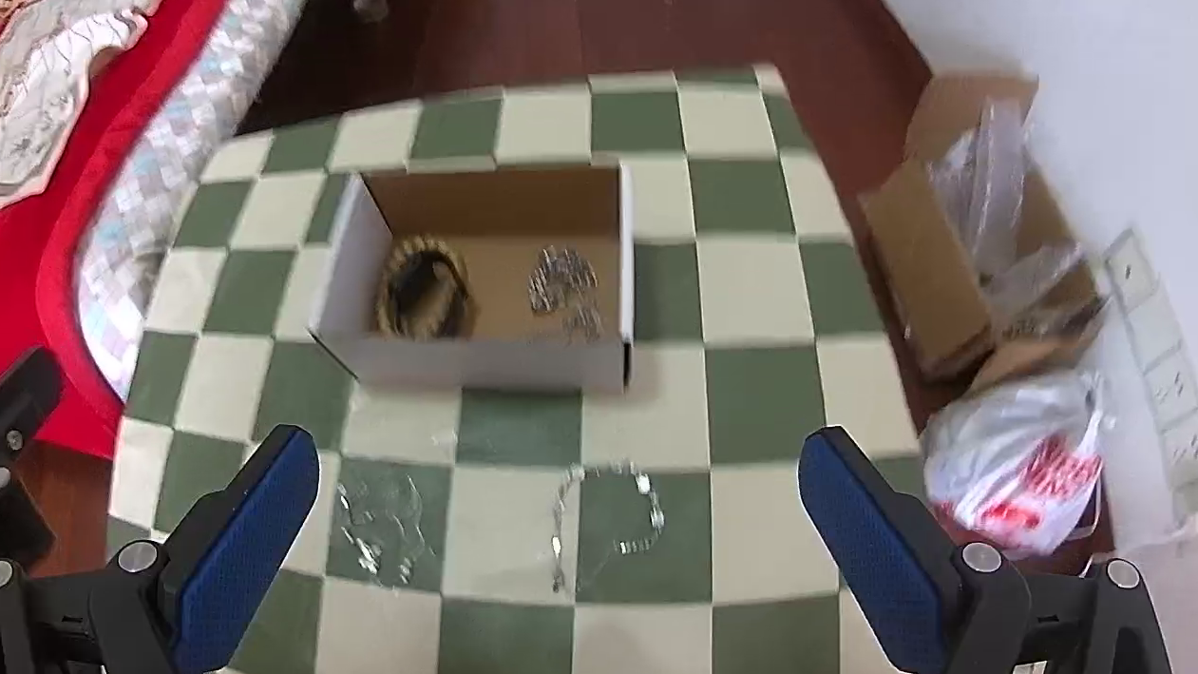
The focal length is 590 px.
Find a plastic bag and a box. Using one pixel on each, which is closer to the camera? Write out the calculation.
Plastic bag: pixel (1013, 456), depth ≈ 51.5 cm
Box: pixel (501, 216), depth ≈ 38.5 cm
Compare the depths: 38.5 < 51.5
Closer: box
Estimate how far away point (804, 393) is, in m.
0.324
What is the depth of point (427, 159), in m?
0.455
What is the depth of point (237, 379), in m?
0.363
